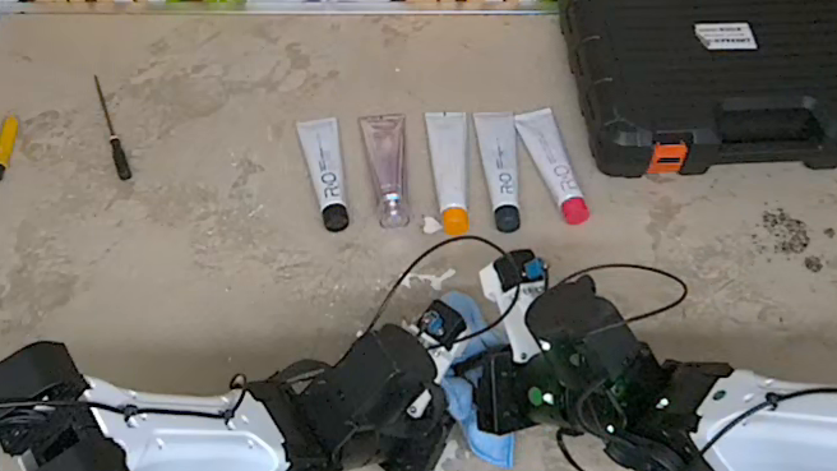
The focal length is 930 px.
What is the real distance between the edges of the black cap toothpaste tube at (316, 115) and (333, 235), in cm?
16.2
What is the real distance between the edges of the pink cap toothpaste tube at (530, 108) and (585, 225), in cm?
16.2
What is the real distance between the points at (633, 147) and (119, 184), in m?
0.574
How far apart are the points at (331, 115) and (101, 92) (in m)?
0.284
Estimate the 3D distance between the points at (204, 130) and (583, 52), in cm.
46.1
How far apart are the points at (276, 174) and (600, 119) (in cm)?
37.2
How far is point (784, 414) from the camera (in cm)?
57.9
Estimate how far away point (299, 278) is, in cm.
98.9
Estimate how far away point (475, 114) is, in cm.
111.5
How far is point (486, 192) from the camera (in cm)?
103.8
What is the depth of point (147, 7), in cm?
127.7
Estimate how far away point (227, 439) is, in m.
0.585
